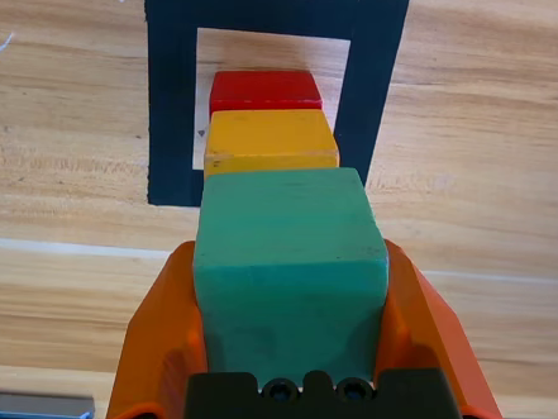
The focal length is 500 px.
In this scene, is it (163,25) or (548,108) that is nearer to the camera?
(163,25)

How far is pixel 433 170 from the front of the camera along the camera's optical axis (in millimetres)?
237

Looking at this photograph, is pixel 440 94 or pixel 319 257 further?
pixel 440 94

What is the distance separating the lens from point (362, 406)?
7.4cm

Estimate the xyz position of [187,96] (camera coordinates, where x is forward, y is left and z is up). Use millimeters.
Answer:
(214, 39, 48)

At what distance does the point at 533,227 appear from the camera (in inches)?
10.07

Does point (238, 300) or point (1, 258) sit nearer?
point (238, 300)

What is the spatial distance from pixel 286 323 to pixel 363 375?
1.04 inches

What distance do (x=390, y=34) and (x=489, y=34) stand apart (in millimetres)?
40

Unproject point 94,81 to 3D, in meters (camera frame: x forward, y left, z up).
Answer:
(0.208, 0.078, 0.054)

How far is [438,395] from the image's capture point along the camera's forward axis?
0.250 ft

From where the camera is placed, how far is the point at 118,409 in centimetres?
8.7

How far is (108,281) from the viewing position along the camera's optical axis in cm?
25.8

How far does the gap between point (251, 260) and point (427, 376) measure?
4.3 centimetres

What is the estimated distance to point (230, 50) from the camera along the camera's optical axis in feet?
0.674

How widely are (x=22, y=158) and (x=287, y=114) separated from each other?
0.433 feet

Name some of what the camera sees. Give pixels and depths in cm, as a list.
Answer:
- red cube (266, 90): 18.7 cm
- green cube (286, 265): 10.5 cm
- yellow cube (270, 141): 15.1 cm

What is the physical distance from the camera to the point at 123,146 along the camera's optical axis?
223 mm
